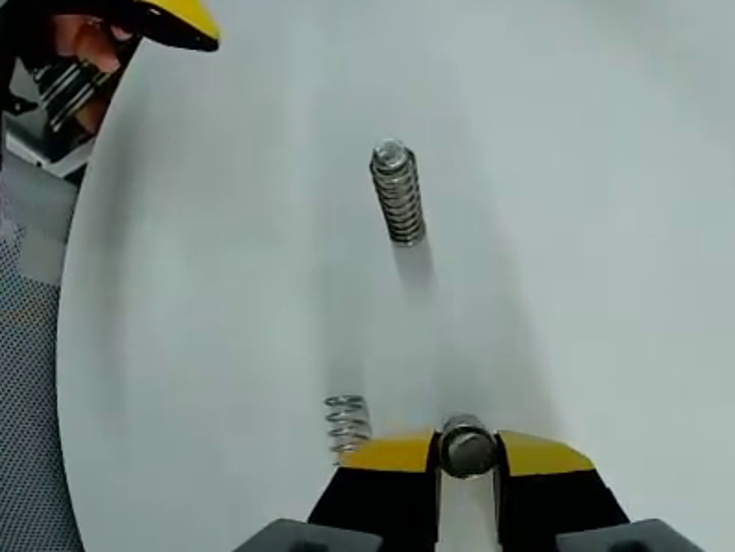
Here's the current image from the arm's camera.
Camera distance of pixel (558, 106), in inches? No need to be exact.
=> Approx. 8 inches.
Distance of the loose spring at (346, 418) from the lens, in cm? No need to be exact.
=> Approx. 15 centimeters.
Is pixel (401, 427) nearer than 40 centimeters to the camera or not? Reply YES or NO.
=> YES.
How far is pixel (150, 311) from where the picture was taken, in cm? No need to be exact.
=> Approx. 19 centimeters.
